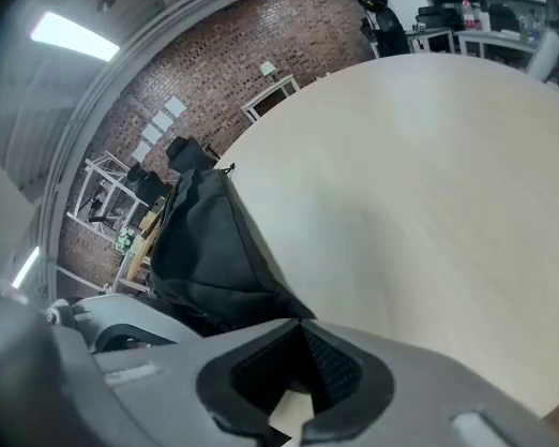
The estimated depth of the bare tabletop at <428, 178> from the camera is 0.111 m.
The estimated depth of the point at <254, 121> from the camera is 2.570 m.
The estimated depth of the point at <436, 243> from the camera is 0.083 m.
The estimated depth of the point at <412, 161> from the camera is 0.130 m.
The estimated depth of the point at <426, 176> from the camera is 0.113 m.
The estimated depth of the point at <418, 222> from the camera is 0.099 m.
In this image, the depth of the point at <299, 153> is roughly 0.266 m.
